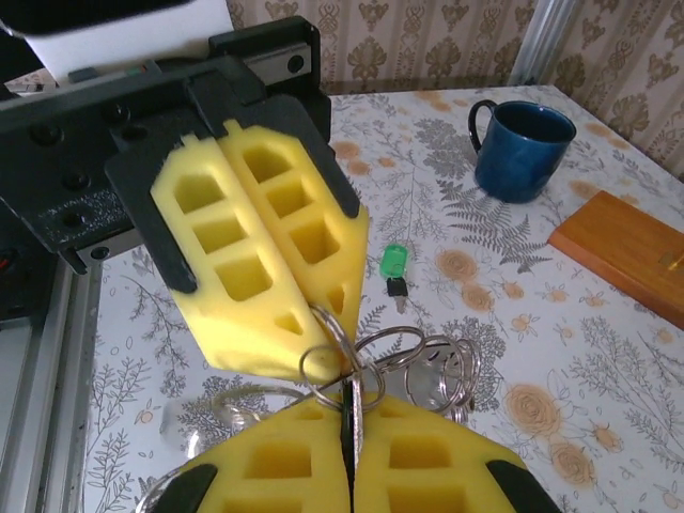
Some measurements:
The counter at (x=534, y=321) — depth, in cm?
37.1
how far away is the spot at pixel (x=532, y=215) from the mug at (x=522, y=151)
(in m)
0.081
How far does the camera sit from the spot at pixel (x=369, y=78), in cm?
71.6
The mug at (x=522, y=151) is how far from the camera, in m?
0.432
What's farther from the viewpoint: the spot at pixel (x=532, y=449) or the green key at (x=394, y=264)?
green key at (x=394, y=264)
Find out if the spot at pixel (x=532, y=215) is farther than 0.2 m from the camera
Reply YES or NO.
YES
